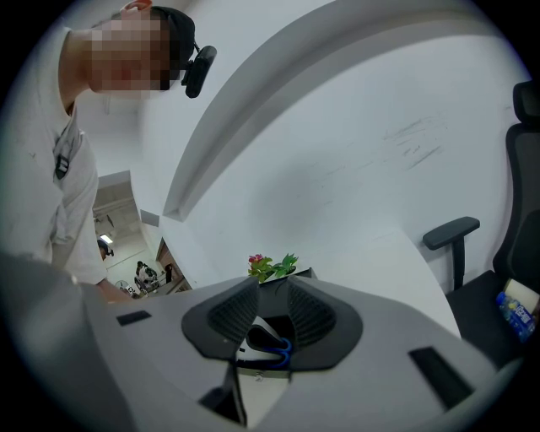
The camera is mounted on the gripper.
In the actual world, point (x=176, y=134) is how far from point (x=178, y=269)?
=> Roughly 260.7 centimetres.
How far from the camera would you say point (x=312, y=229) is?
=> Roughly 48.0 centimetres.
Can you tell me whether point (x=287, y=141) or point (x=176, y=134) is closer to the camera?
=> Point (x=287, y=141).
